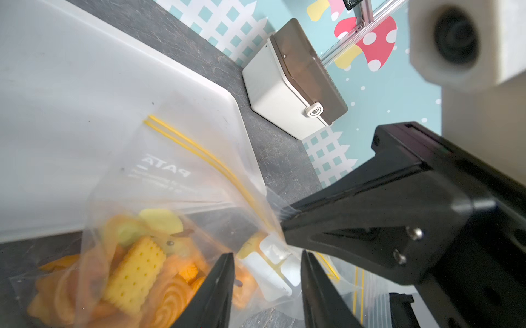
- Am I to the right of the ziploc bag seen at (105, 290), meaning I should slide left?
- Yes
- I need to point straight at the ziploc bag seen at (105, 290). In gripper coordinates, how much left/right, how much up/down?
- Shift 10.9 cm left and 4.3 cm down.
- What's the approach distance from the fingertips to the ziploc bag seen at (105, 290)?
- That'd be 1.1 cm.
